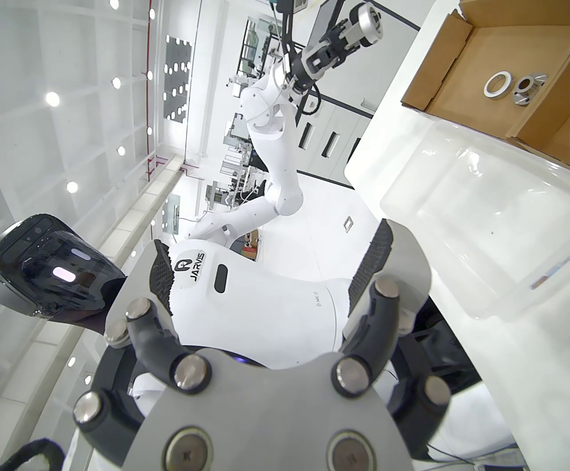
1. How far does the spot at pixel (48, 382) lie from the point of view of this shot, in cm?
289.4 cm or so.
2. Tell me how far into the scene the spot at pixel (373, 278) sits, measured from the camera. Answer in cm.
The camera is 8.1 cm from the spot at pixel (373, 278).
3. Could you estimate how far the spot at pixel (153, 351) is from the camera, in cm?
Roughly 6.0 cm.
